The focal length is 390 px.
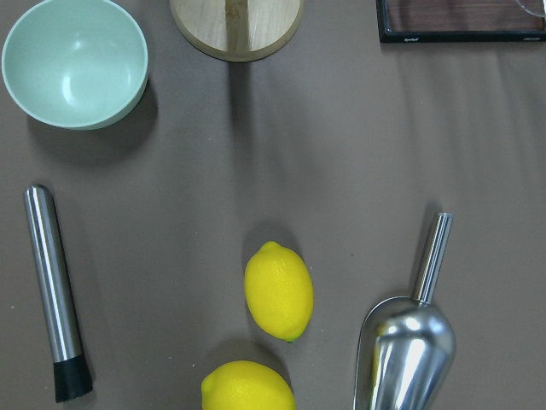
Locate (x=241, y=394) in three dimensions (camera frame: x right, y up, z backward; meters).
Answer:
(-0.028, -0.162, -0.337)

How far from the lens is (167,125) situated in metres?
0.42

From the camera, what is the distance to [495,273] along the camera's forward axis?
1.395ft

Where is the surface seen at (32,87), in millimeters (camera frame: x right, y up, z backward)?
(-239, 115, -390)

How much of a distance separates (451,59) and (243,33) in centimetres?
24.2

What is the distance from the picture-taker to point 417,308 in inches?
15.58

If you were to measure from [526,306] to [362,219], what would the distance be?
20.0cm

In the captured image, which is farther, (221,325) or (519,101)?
(519,101)

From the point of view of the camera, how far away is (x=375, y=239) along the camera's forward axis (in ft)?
1.39

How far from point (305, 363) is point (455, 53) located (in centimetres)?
38.6

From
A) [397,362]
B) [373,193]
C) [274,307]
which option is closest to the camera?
[274,307]

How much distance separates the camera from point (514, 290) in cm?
42.4

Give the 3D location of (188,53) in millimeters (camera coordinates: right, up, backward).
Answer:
(-95, 167, -438)

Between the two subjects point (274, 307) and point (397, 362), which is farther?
point (397, 362)

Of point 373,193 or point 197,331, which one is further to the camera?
point 373,193

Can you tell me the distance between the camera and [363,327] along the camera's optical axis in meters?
0.41

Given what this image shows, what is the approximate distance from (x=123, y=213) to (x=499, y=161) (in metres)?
0.41

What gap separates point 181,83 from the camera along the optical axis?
0.43m

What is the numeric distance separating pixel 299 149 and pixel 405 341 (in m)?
0.22

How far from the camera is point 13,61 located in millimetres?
374

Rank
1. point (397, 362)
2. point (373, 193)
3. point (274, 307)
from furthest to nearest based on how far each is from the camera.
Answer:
point (373, 193) > point (397, 362) > point (274, 307)

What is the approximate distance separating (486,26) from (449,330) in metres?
0.35

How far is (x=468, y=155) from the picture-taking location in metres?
0.44
